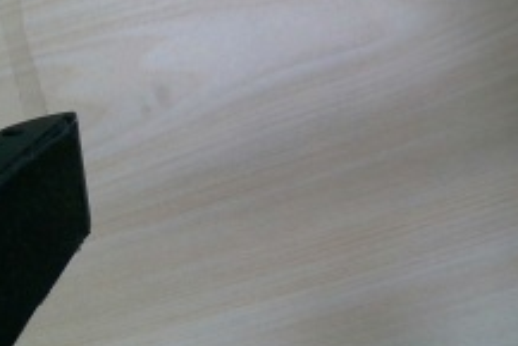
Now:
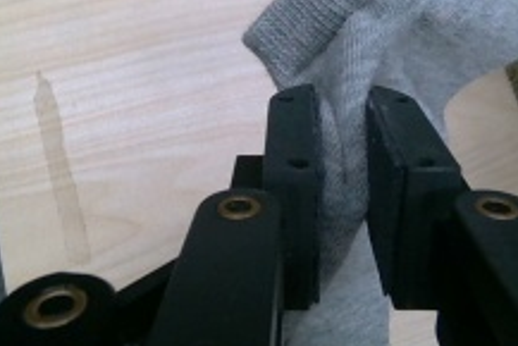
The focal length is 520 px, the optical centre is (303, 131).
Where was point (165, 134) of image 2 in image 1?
[130, 13]
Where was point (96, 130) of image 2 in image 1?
[57, 11]
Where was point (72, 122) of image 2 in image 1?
[32, 4]
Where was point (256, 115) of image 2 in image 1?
out of view
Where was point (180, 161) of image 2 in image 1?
[145, 40]
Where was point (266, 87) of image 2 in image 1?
out of view
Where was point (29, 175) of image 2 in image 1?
out of view
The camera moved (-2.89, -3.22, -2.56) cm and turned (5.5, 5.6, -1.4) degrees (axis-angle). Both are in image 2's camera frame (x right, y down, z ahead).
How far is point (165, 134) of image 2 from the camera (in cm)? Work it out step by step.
Match in image 1: (130, 13)
Lens distortion: small
Corrected for the turn = (130, 13) rotated by (-5.5, -5.6, 1.4) degrees = (78, 56)
Parallax in x = 78 − 165 = -87 px
Pixels from centre = 78 − 303 = -225 px
Depth = (focal length × move right − pixels from centre × move ahead) / parallax = (520 × (-2.89) − (-225) × (-2.56)) / (-87) = (-1502.8 − 576) / (-87) = -2078.8 / (-87) = 23.9 cm
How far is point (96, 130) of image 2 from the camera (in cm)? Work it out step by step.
Match in image 1: (57, 11)
Lens distortion: small
Corrected for the turn = (57, 11) rotated by (-5.5, -5.6, 1.4) degrees = (-1, 51)
Parallax in x = -1 − 96 = -97 px
Pixels from centre = -1 − 303 = -304 px
Depth = (focal length × move right − pixels from centre × move ahead) / parallax = (520 × (-2.89) − (-304) × (-2.56)) / (-97) = (-1502.8 − 778.24) / (-97) = -2281.04 / (-97) = 23.5 cm
